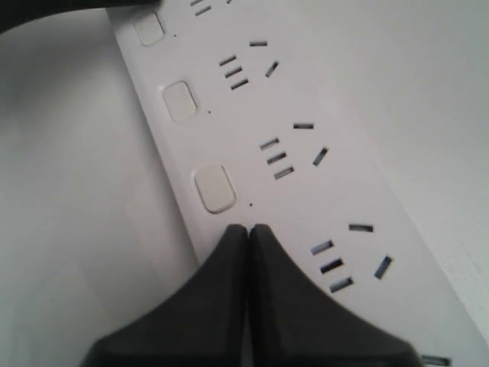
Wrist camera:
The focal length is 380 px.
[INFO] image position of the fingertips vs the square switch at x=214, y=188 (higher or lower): lower
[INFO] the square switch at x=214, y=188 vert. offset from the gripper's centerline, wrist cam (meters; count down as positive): -0.019
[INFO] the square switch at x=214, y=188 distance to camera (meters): 0.135
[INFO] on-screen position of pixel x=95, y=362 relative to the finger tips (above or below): below
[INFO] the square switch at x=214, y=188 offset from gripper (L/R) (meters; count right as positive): -0.012
